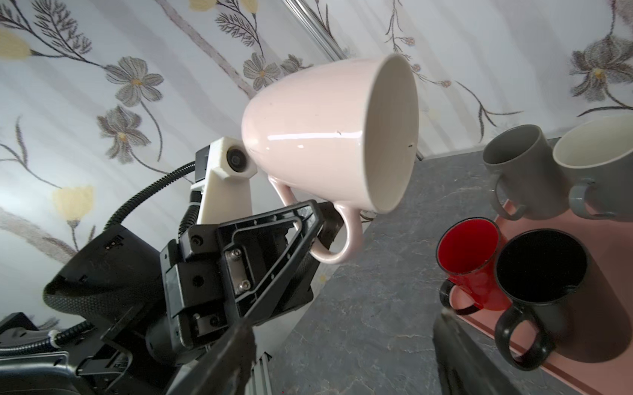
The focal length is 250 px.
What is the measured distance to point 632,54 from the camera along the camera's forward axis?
1.038 ft

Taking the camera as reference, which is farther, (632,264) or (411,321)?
(411,321)

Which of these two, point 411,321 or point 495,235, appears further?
point 411,321

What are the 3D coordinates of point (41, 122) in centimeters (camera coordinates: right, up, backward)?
(-57.6, 15.0, -59.6)

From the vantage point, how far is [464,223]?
35.1 cm

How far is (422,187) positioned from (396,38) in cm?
36.5

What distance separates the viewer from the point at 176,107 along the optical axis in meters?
0.665

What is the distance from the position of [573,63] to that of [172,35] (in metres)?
0.849

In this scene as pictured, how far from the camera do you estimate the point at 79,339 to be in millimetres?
265

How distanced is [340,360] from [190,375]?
49.6cm

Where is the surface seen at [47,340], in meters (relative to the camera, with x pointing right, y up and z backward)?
(-0.253, -0.126, -0.277)

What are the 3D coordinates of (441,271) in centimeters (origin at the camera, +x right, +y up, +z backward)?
(22.6, -12.3, -44.0)

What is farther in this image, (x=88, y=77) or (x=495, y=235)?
(x=88, y=77)

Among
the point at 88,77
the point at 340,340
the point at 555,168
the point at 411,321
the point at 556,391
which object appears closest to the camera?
the point at 556,391

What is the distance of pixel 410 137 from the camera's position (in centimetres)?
16.4

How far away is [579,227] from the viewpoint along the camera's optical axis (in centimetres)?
30.3

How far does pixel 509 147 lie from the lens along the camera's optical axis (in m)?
0.364

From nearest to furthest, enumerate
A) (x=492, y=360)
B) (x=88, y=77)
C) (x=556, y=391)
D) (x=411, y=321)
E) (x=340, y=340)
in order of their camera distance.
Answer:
(x=492, y=360)
(x=556, y=391)
(x=411, y=321)
(x=340, y=340)
(x=88, y=77)

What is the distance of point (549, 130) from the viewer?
0.472 m

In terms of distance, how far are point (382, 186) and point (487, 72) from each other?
528 mm

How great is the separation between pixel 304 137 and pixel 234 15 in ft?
2.421

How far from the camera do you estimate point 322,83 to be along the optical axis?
0.425ft

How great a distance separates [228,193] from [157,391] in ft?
0.541
